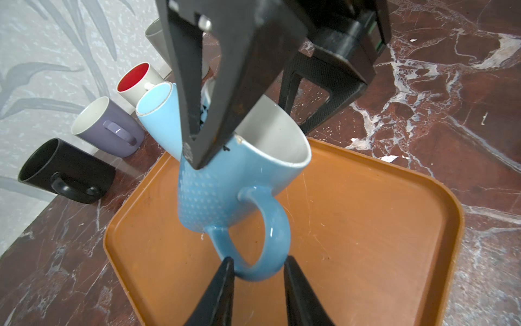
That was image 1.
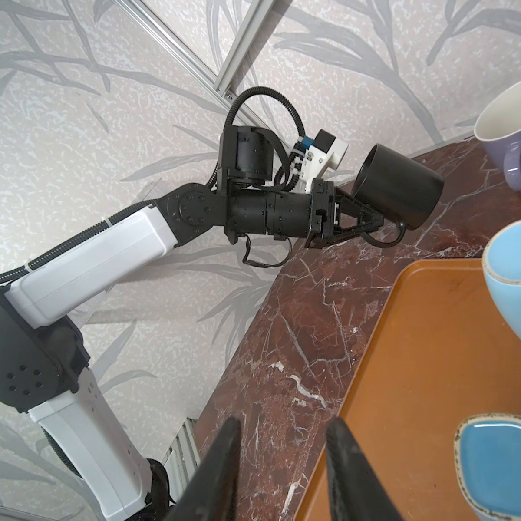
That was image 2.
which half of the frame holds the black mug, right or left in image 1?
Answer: left
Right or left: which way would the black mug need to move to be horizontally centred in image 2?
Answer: left
